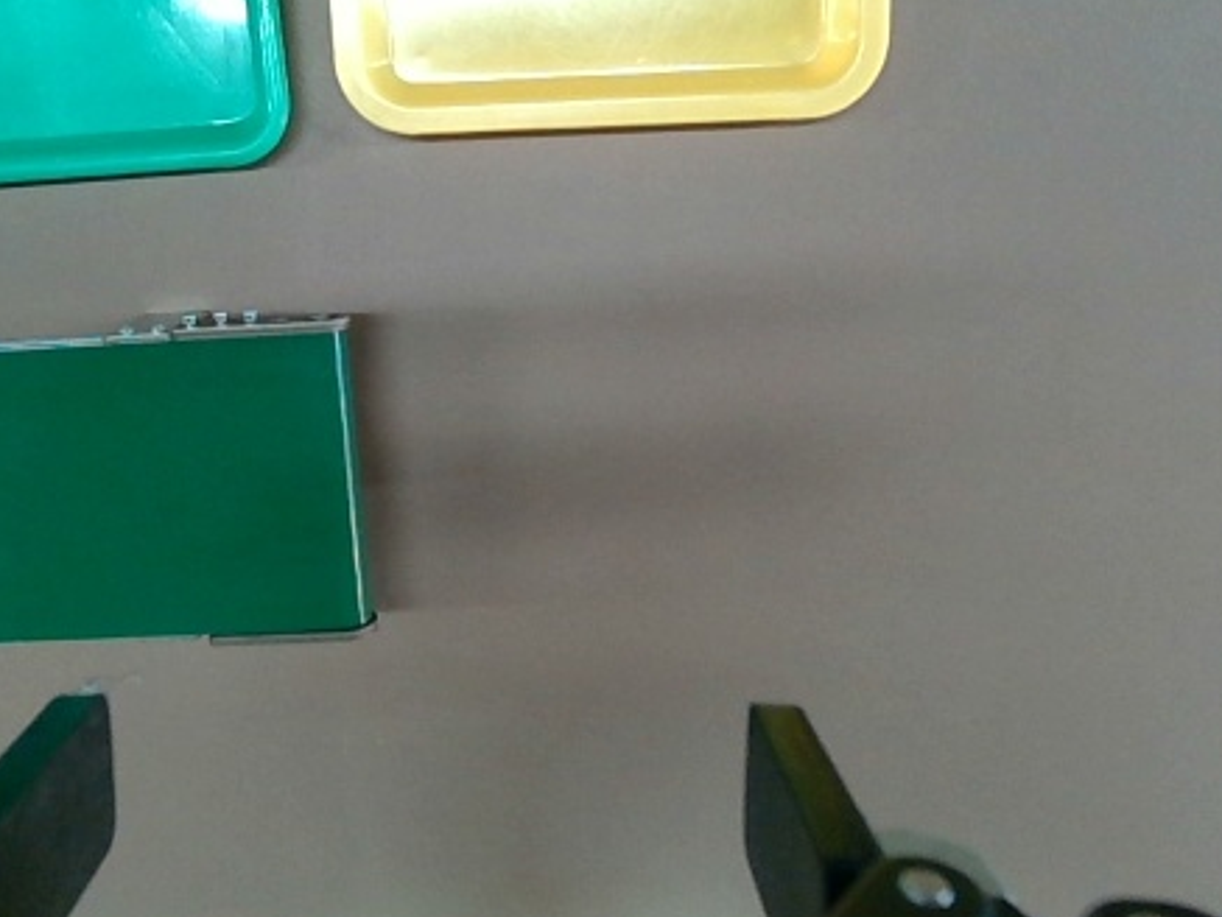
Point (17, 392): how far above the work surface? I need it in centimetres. 7.0 centimetres.
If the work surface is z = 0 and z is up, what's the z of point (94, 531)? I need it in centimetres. 7.0 centimetres.
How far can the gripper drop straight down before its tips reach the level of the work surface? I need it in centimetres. 41.3 centimetres.
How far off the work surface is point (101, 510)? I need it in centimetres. 7.0 centimetres.
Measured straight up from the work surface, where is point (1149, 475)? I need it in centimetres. 0.0 centimetres.
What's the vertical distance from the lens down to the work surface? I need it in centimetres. 56.1 centimetres.
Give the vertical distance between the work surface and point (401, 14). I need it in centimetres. 0.0 centimetres.
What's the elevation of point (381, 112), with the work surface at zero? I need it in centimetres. 2.2 centimetres.
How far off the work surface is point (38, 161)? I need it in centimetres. 2.1 centimetres.
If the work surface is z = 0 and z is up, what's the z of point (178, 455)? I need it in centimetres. 6.9 centimetres.
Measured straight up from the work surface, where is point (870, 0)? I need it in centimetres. 1.8 centimetres.
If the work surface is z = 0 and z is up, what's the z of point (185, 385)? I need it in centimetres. 6.9 centimetres.
